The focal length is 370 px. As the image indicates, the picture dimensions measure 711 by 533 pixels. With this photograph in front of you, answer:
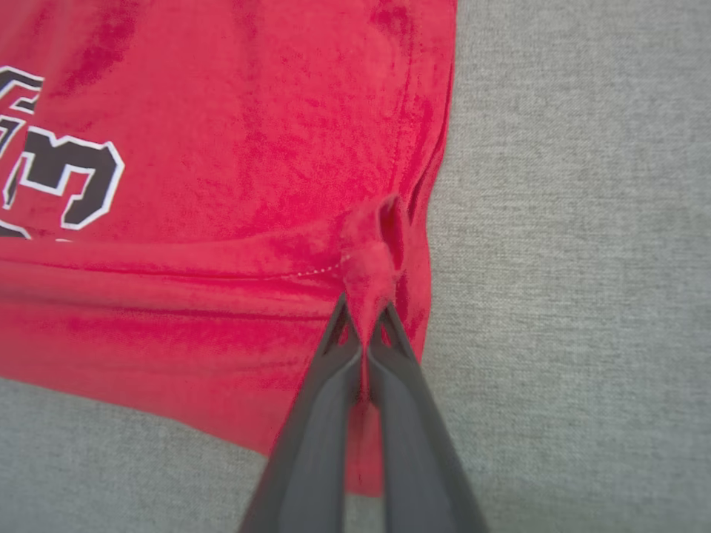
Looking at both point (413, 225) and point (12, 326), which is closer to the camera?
point (413, 225)

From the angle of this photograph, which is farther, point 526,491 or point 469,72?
point 469,72

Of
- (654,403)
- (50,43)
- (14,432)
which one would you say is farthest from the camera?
(50,43)

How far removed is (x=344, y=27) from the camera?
6.28 inches

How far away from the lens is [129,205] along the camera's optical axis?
159mm

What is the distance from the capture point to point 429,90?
14.4 cm

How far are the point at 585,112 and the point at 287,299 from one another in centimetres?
13.0

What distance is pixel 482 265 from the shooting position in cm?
12.9

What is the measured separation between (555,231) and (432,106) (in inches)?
2.58

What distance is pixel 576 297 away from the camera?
0.121 meters

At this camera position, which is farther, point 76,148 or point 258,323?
point 76,148

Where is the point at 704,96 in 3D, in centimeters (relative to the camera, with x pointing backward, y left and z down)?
(-12.9, -12.8, -6.2)

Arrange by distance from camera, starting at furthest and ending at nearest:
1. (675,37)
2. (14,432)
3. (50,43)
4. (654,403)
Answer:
(50,43) → (14,432) → (675,37) → (654,403)

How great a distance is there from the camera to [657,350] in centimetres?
11.4

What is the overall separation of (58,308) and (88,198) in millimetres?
51

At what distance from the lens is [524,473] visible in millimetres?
116

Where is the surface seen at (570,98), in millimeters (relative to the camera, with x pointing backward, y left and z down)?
(-137, -82, -64)

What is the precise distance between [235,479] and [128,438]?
0.050m

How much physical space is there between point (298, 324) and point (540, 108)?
0.402ft

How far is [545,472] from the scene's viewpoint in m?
0.114

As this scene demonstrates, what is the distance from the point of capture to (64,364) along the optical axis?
15.0 centimetres

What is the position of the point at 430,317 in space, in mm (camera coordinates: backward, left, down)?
(-129, -26, 18)

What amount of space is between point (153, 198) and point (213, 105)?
5.1 centimetres
